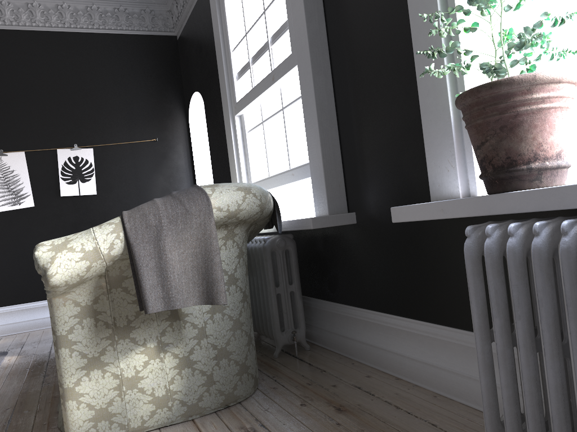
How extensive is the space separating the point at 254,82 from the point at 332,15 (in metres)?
1.16

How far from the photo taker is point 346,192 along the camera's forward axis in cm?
304

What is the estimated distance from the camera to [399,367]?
2.66 m

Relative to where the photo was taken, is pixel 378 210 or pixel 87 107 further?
pixel 87 107

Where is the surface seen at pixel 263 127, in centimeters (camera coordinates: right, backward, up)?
(-20, -406, 80)

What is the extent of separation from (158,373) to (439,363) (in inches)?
52.5

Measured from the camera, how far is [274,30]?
353 centimetres

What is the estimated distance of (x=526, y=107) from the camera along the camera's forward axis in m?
1.50

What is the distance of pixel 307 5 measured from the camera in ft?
9.80

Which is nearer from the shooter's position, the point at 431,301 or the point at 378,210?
the point at 431,301

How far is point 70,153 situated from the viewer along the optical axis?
602cm

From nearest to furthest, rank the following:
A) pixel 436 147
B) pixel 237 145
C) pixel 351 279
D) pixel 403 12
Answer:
pixel 436 147 < pixel 403 12 < pixel 351 279 < pixel 237 145

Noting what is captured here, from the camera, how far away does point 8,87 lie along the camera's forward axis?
5800 millimetres

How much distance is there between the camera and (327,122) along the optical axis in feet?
9.87

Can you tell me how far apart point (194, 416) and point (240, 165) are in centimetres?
251

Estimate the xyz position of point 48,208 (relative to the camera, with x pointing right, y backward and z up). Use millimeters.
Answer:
(-2845, -5914, 208)

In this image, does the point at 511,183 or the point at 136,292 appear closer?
the point at 511,183

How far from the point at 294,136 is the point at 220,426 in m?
2.03

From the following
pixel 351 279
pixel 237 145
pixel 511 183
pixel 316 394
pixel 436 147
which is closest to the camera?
pixel 511 183

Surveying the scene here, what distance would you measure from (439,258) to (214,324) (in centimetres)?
114

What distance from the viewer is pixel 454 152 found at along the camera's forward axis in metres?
1.97

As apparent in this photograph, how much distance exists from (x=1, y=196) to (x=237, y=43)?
343cm

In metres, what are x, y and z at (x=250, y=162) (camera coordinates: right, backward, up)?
(-0.34, -4.42, 0.56)
